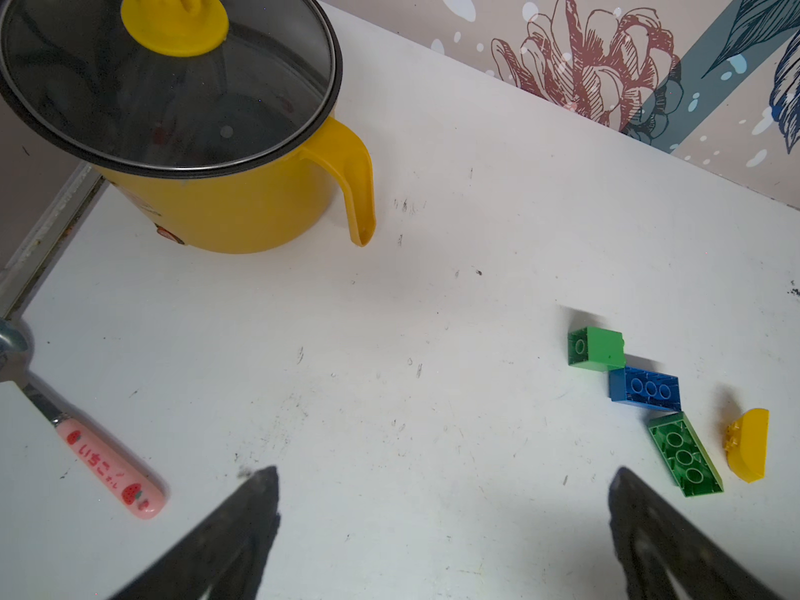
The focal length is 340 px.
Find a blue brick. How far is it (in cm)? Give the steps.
Pixel: (641, 388)
Edges: (609, 381), (679, 395)
Apparent size = √((679 − 609)² + (395 − 381)²) = 71 px
Actual size ≈ 7.0 cm
Distance = focal length × actual size ÷ apparent size = 340 × 7.0 ÷ 71 = 33.5 cm
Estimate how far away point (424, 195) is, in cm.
35.0
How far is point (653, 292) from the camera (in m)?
0.390
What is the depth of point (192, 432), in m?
0.240
